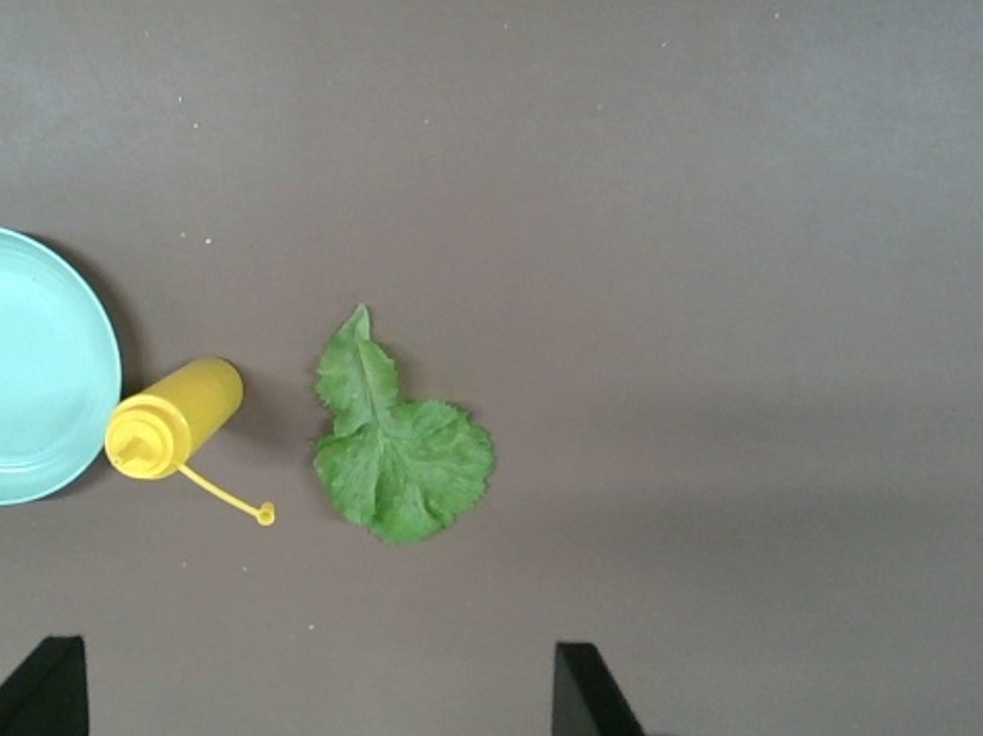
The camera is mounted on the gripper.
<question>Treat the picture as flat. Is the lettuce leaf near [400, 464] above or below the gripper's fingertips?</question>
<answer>above</answer>
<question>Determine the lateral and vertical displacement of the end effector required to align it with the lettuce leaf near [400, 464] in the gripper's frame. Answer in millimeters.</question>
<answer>right: 29 mm and down: 53 mm</answer>
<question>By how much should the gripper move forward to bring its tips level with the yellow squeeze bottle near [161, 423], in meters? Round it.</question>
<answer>around 0.26 m</answer>
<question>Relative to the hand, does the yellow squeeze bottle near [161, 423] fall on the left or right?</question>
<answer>left</answer>
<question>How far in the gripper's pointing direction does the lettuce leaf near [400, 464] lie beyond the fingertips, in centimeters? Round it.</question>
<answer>around 40 cm</answer>
